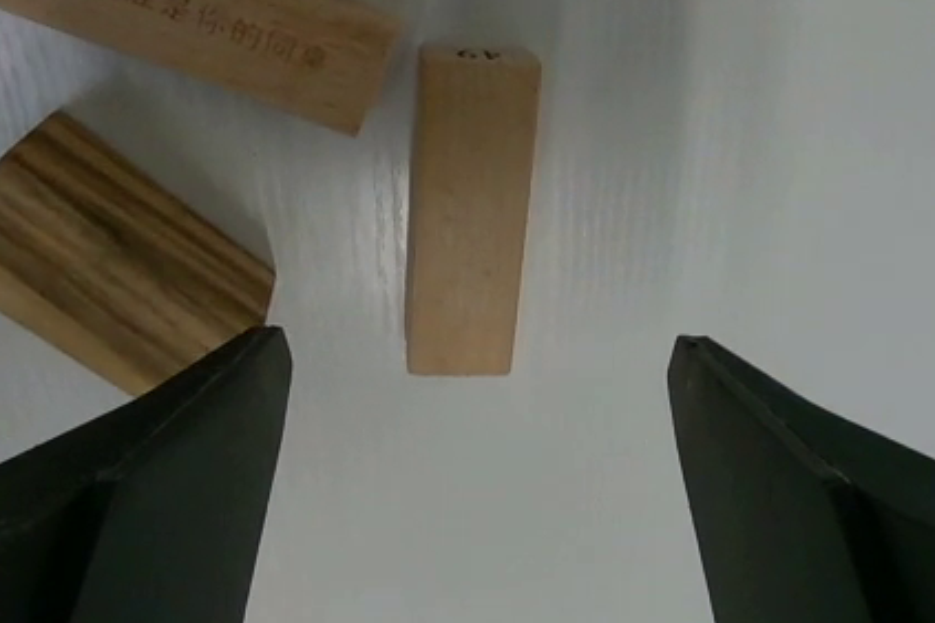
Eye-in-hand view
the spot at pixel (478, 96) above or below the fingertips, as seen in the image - above
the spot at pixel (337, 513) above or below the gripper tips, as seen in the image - below
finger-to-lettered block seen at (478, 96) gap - 5.5 centimetres
